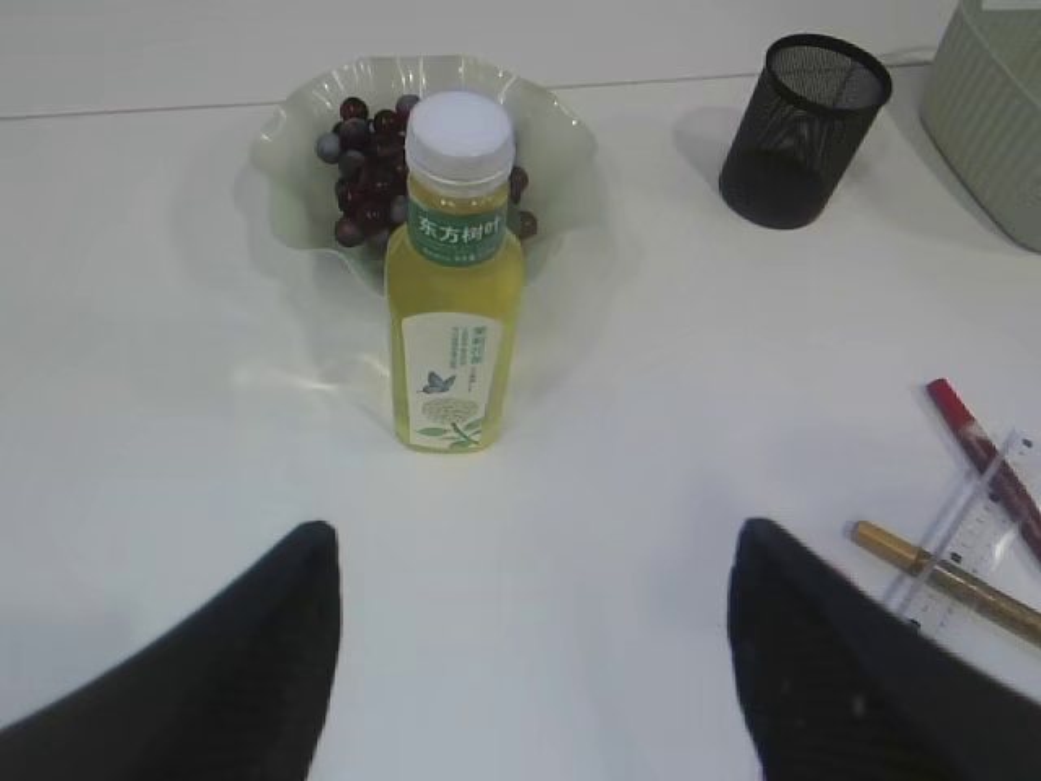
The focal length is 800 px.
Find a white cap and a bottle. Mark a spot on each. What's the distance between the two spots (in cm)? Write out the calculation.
White cap: at (461, 130), depth ≈ 29.3 cm
Bottle: at (452, 275), depth ≈ 33.4 cm
Difference across the image ≈ 4.9 cm
Depth difference = 33.4 − 29.3 = 4.1 cm
Distance = √(difference across the image² + depth difference²) = √(4.9² + 4.1²) = 6.4 cm
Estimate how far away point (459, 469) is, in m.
0.44
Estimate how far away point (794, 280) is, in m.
0.55
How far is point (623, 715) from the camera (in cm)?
37.7
